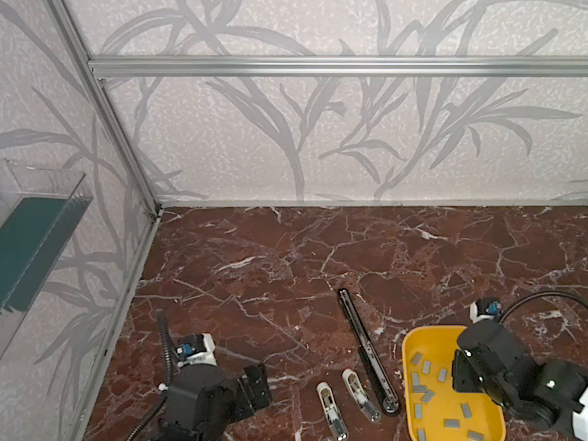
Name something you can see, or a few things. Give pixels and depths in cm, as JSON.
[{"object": "black stapler", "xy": [375, 370], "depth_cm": 91.7}]
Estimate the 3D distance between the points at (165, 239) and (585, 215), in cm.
106.3
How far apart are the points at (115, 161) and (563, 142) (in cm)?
106.3
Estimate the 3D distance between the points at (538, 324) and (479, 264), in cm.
18.9
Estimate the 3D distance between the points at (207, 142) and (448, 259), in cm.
63.6
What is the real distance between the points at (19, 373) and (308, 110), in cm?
74.5
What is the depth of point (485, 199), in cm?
128.3
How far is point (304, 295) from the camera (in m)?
1.06
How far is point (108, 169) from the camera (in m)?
1.08
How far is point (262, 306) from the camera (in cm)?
104.8
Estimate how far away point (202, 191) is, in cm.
124.9
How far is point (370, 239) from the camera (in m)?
1.17
